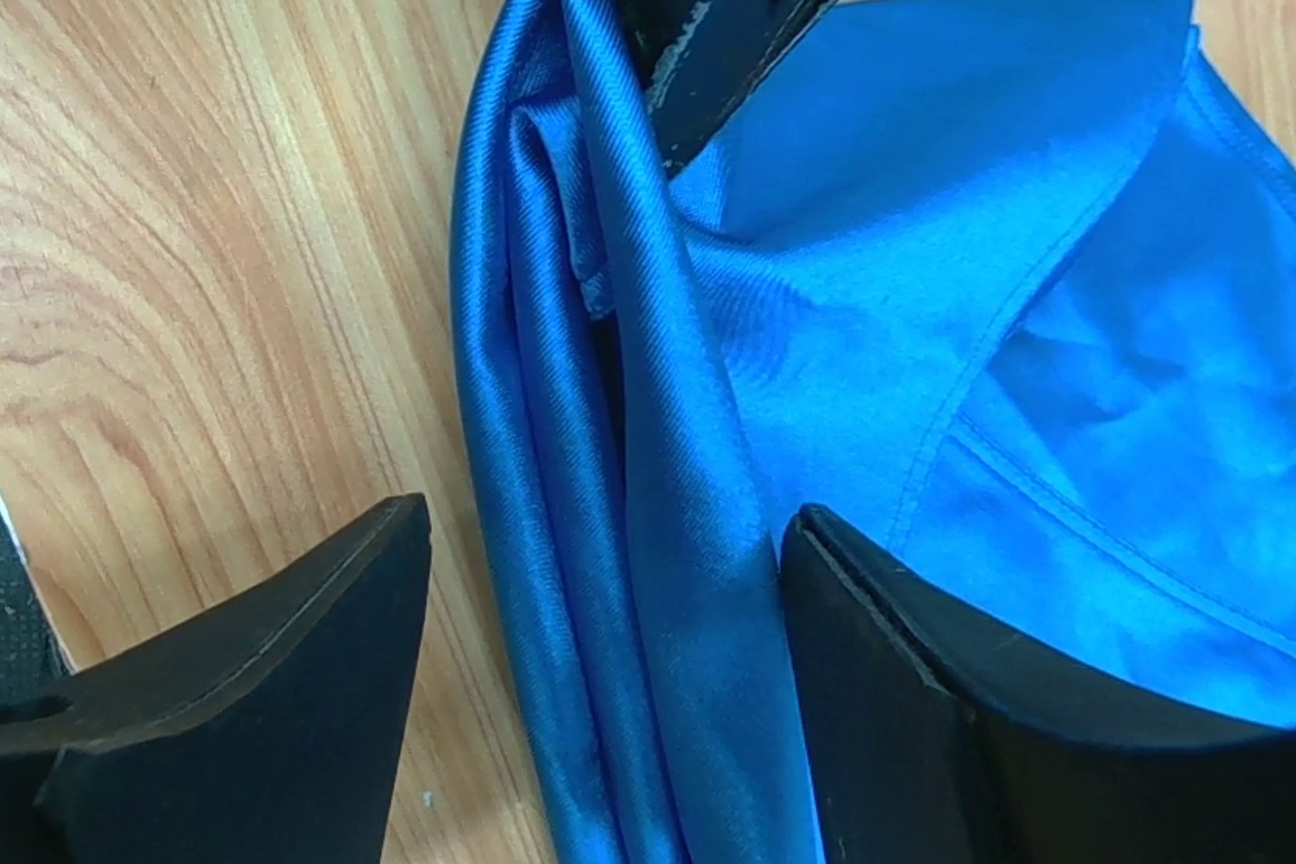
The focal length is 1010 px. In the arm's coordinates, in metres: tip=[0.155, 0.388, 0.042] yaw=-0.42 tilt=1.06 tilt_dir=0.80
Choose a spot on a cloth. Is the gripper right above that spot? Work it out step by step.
Cloth: at (940, 316)
Where the gripper would land: (601, 527)
Error right in the image: about 0.074 m
Error up in the image: about 0.038 m
Image right, in the arm's axes = (cos(yaw), sin(yaw)) = (cos(-0.42), sin(-0.42)) = (0.913, -0.408)
Image up, in the arm's axes = (-sin(yaw), cos(yaw)) = (0.408, 0.913)
Move = error right * image right + error up * image up = 0.074 * (0.913, -0.408) + 0.038 * (0.408, 0.913) = (0.083, 0.005) m
Goal = tip + move = (0.155, 0.388) + (0.083, 0.005) = (0.238, 0.393) m
Distance to move = sqrt(0.083^2 + 0.005^2) = 0.083 m
Lined up (within 0.02 m)? 0.083 >= 0.02, so no
